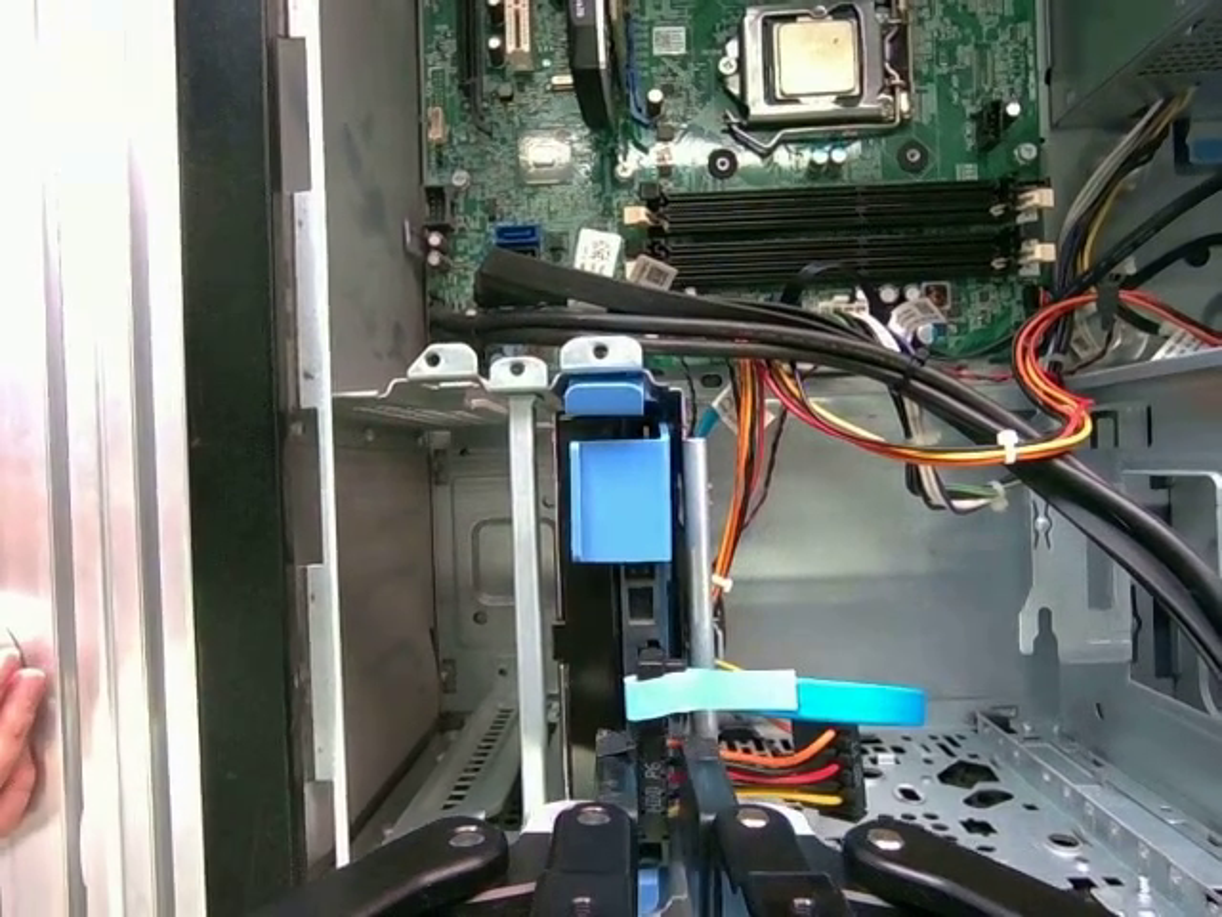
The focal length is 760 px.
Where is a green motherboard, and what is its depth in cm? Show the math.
Location: (516, 157)
Endpoints: (427, 154), (1039, 138)
Size in pixels = sqrt((1039 - 427)^2 + (154 - 138)^2) = 612 px
Real size ≈ 24.4 cm
Depth = focal length * real size / size in pixels = 760 * 24.4 / 612 = 30.3 cm
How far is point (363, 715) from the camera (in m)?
0.222
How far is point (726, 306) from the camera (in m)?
0.234
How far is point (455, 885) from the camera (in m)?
0.093
